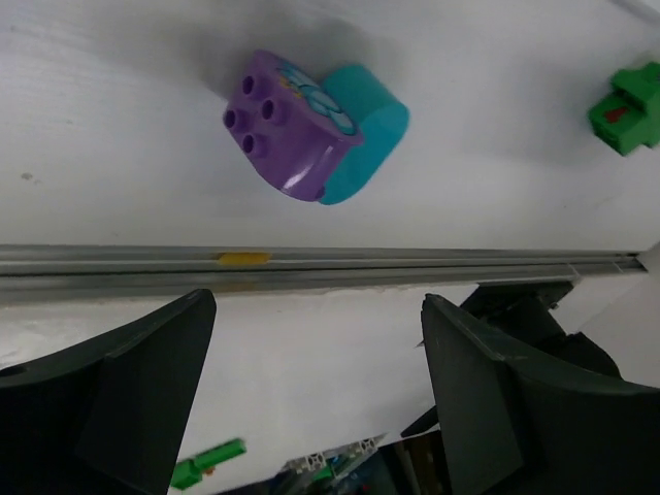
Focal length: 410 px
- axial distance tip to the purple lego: 51mm.
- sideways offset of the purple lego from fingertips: Left by 10mm.
